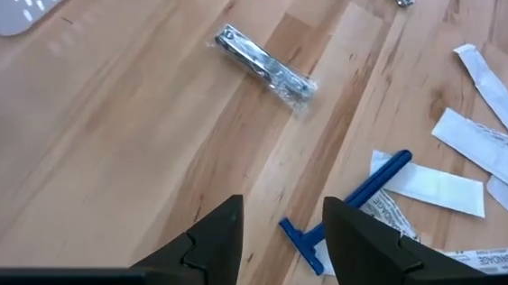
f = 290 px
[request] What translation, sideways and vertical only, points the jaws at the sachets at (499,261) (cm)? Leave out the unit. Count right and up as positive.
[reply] (+16.5, -8.3)
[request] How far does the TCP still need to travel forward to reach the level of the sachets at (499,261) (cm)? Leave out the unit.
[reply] 7.7
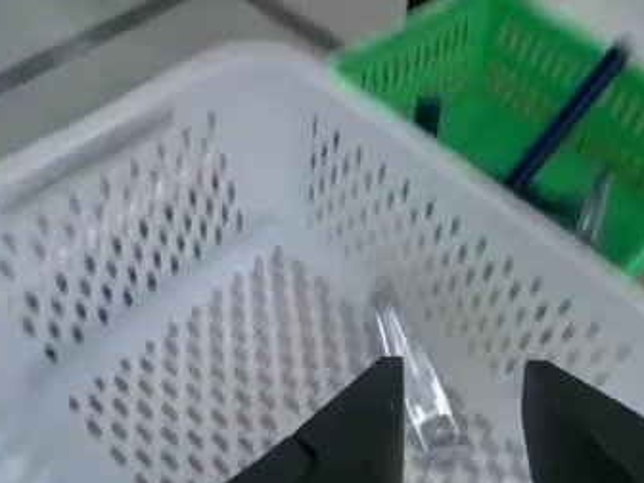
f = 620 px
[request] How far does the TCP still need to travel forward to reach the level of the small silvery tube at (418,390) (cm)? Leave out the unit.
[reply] 11.5
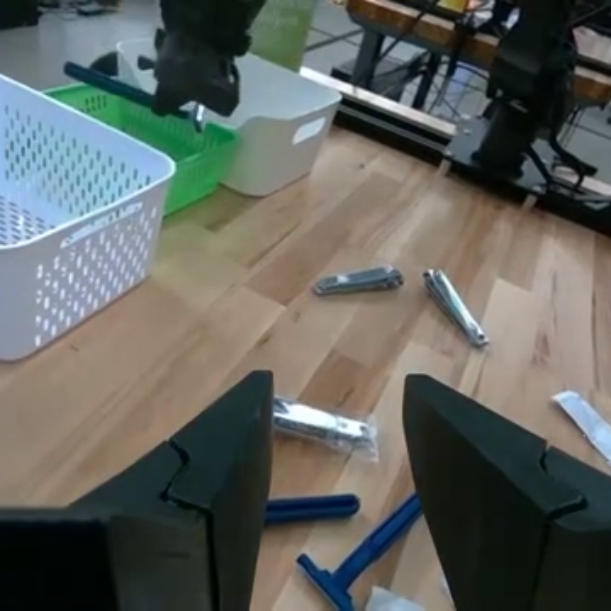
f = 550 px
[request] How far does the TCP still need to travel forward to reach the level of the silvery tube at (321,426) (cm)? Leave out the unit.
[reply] 17.5
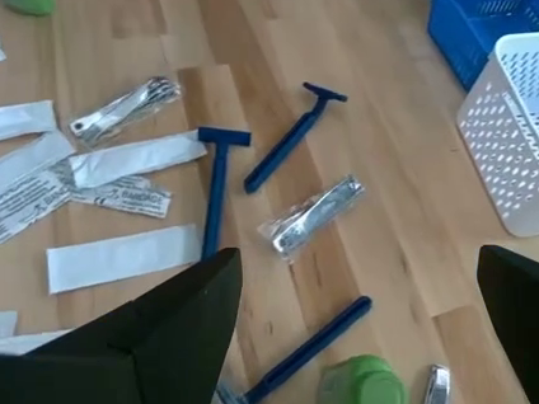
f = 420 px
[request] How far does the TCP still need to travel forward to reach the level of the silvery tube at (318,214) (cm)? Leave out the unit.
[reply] 18.1
